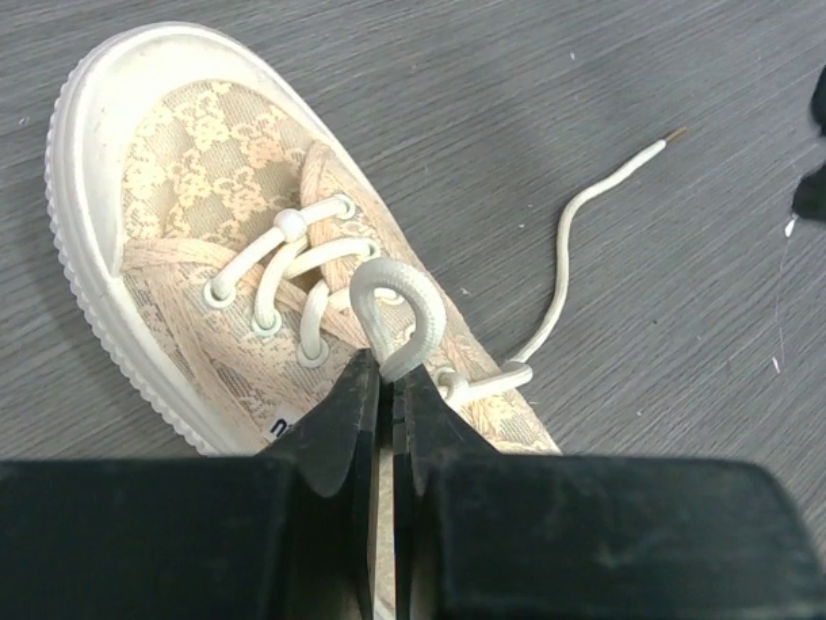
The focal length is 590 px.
Question: Would you say the knot located at (287, 221) is left or right of the gripper? Answer in a sentence.
Answer: Relative to the end effector, the knot located at (287, 221) falls on the left.

Question: Project the fingertip-to-knot located at (287, 221) vector onto the approach axis: how long is it? Answer in a sentence.
Answer: The axial distance from the jaws to the knot located at (287, 221) is 4.2 cm.

